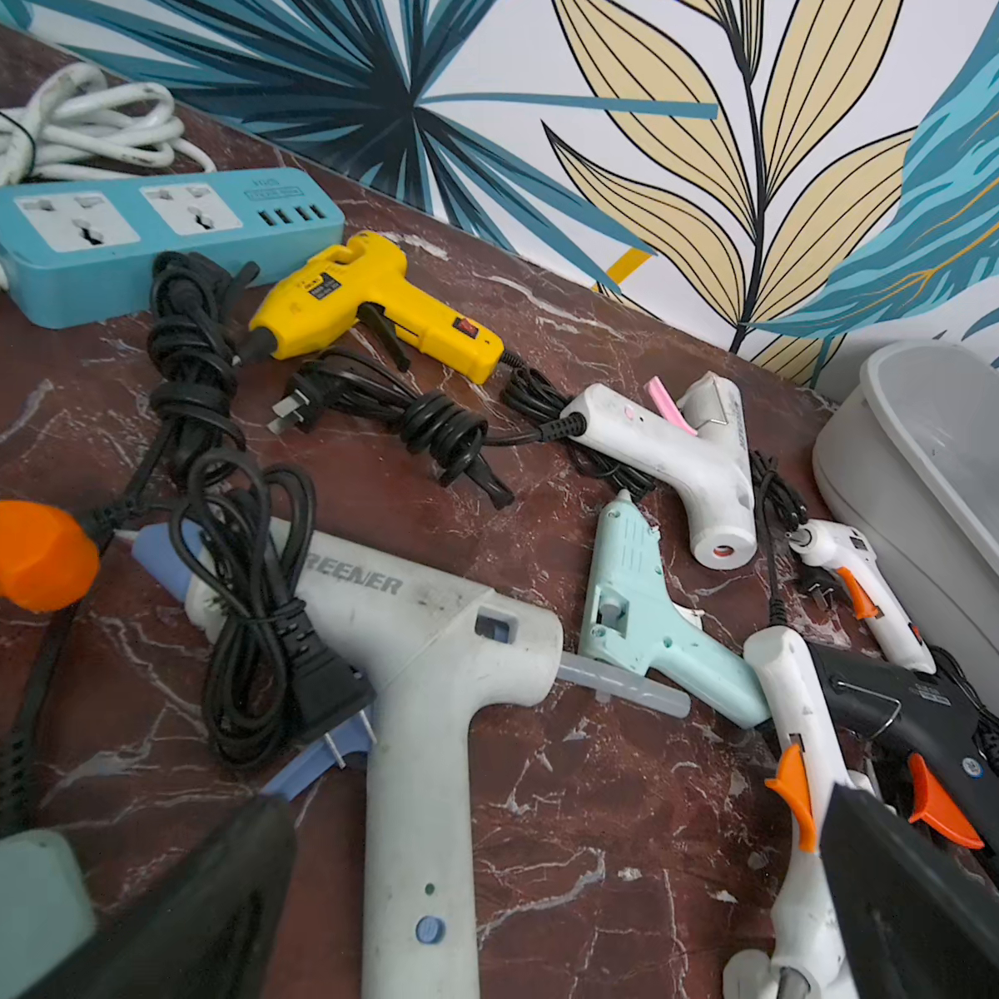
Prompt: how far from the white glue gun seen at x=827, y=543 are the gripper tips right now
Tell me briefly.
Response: Looks like 33 cm.

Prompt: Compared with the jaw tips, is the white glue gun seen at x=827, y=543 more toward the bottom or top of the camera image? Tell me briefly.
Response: The white glue gun seen at x=827, y=543 is closer to the top edge than the jaw tips.

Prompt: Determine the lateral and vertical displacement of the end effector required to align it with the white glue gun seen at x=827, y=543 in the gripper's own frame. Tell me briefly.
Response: Shift 18 cm right and 11 cm down.

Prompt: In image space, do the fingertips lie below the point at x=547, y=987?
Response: No.

